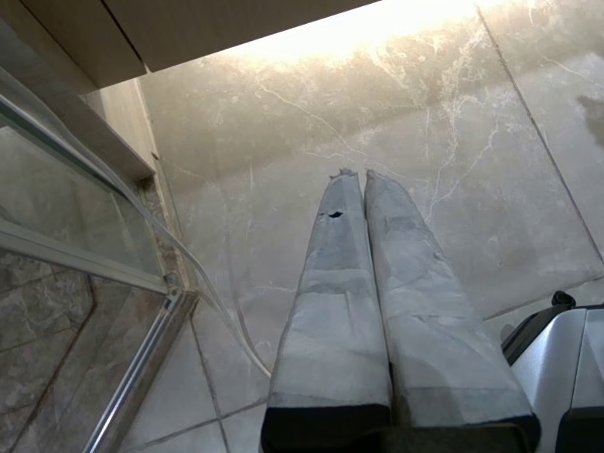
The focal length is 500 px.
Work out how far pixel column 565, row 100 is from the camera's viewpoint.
76.4 cm
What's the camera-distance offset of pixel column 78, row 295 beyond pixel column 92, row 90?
16.7 cm
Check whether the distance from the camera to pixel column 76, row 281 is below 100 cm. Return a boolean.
true
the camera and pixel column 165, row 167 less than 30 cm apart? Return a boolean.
false
